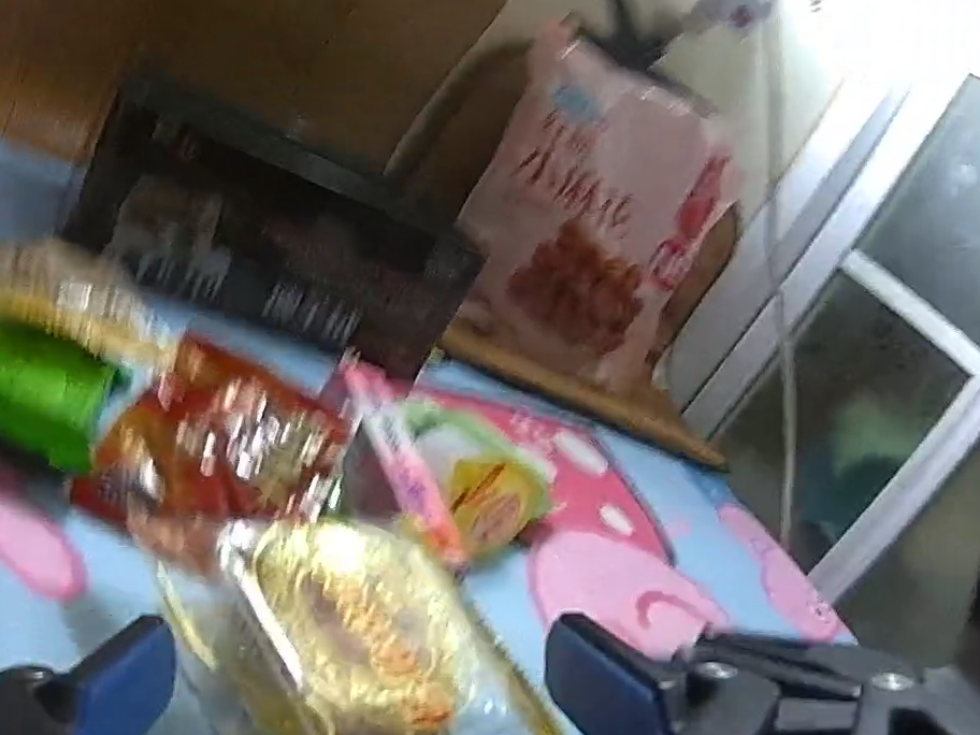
Would you mind estimating how wide the dark tin box is?
Approximately 86 millimetres

Which is the more faraway one, the dark tin box or the shiny green packet?
The dark tin box

